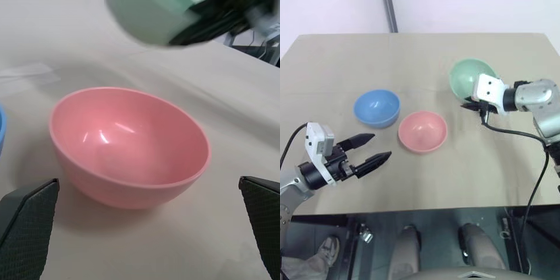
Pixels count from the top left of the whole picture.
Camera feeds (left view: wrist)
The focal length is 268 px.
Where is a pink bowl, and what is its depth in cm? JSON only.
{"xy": [129, 145], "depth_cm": 28.8}
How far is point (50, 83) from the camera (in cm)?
36.8
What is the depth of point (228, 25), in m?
0.244
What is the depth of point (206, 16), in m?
0.244
